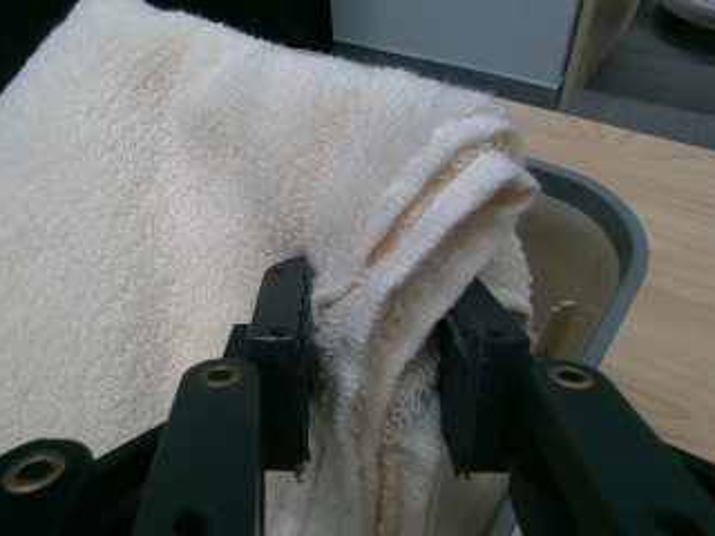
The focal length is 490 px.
pixel (240, 302) camera range = 9.6 cm
more remote of pixel (541, 282) and pixel (602, 409) = Pixel (541, 282)
nearer to lens (pixel (702, 280) / pixel (613, 418)) = Pixel (613, 418)
pixel (548, 322)/pixel (34, 157) closer to camera = Pixel (34, 157)
